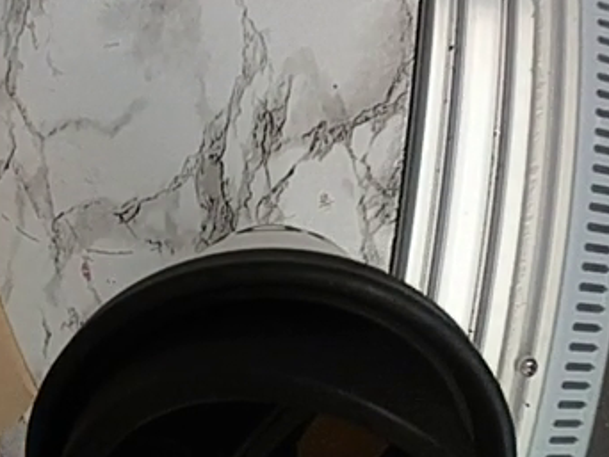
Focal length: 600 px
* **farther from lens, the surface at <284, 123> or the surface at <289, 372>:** the surface at <284, 123>
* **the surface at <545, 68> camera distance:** 30 cm
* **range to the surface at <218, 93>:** 28 cm
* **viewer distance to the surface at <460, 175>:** 29 cm
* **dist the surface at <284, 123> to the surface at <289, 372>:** 22 cm
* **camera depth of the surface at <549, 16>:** 30 cm
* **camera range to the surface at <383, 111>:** 29 cm
